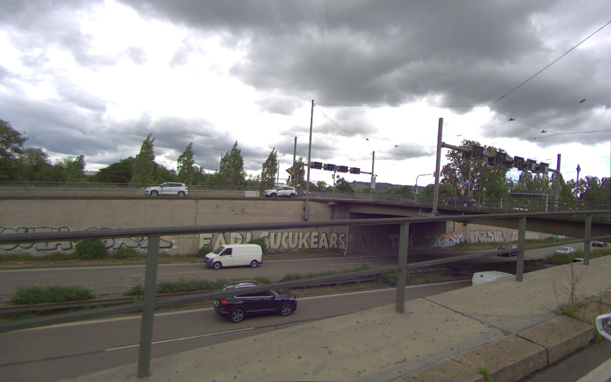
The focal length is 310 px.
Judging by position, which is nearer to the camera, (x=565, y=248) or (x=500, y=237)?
(x=565, y=248)

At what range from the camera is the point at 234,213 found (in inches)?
1358

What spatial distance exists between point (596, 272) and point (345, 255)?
3231 centimetres

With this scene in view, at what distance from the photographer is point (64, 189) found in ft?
88.4

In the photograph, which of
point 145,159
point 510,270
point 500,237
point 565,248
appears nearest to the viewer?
point 510,270

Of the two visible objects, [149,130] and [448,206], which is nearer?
[448,206]

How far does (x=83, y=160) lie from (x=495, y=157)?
151ft

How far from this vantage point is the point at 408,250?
145ft

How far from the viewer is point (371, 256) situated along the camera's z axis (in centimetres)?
3746

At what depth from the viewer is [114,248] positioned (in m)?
28.7

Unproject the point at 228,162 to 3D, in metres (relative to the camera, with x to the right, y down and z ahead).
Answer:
(-11.43, -4.31, 44.95)

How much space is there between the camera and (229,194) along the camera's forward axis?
136 ft

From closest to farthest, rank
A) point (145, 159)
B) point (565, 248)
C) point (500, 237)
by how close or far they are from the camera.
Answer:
point (145, 159)
point (565, 248)
point (500, 237)

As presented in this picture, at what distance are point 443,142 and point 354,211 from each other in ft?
54.2

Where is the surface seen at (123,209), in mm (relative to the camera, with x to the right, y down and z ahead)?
(-17138, 1481, 29141)

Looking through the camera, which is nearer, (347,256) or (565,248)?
(347,256)

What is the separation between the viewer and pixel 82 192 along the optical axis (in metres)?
27.7

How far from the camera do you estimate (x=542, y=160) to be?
38658 millimetres

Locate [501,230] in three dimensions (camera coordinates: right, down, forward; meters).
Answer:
(40.69, 7.58, 66.02)

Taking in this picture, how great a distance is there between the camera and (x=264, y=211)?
36.3 meters

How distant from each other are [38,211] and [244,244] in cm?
1704

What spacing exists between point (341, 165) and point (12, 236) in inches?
1943

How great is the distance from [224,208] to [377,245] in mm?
22807
